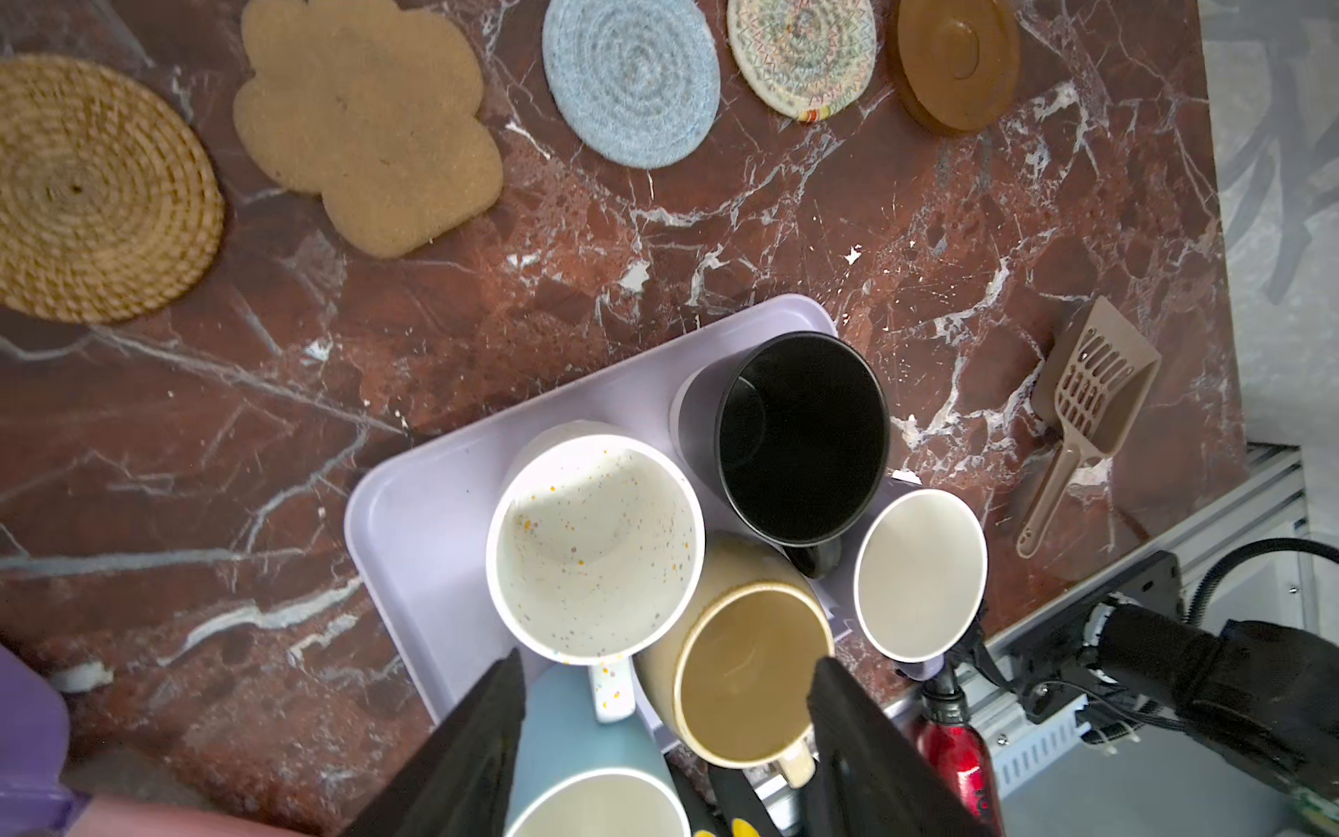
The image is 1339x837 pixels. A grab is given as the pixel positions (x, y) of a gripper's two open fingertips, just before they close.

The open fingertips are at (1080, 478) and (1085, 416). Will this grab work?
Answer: Yes

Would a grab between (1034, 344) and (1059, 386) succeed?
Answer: Yes

